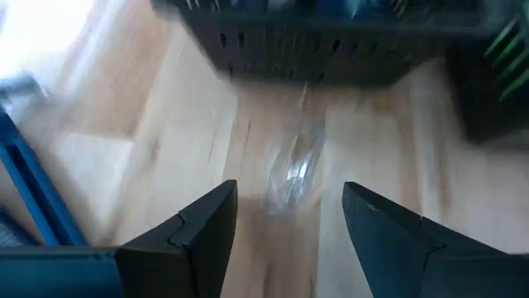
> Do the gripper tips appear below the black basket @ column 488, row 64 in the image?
yes
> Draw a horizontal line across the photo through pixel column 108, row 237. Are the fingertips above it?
yes
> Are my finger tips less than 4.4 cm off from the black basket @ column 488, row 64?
no
